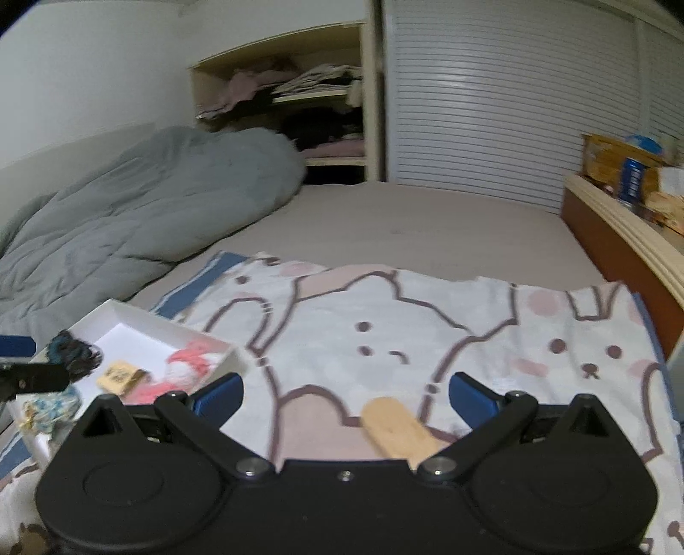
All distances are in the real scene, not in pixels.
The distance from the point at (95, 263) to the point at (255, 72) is one hundred seven centimetres.
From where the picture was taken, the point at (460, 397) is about twelve centimetres away.
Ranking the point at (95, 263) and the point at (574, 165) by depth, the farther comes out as the point at (574, 165).
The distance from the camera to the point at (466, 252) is sixty centimetres.
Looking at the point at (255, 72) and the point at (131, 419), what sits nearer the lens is the point at (131, 419).
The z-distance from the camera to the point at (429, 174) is ninety-nine centimetres.
